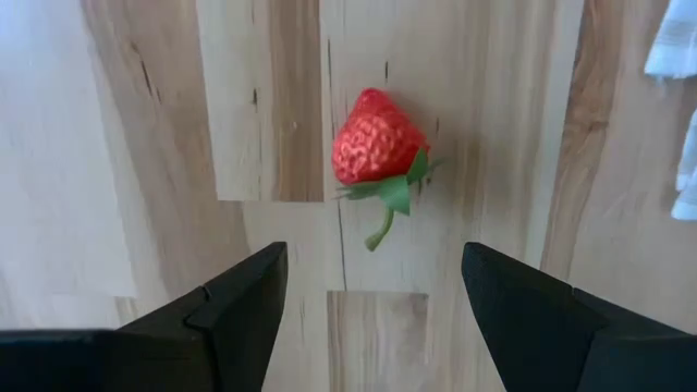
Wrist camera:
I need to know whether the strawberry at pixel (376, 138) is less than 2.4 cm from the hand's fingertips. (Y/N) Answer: N
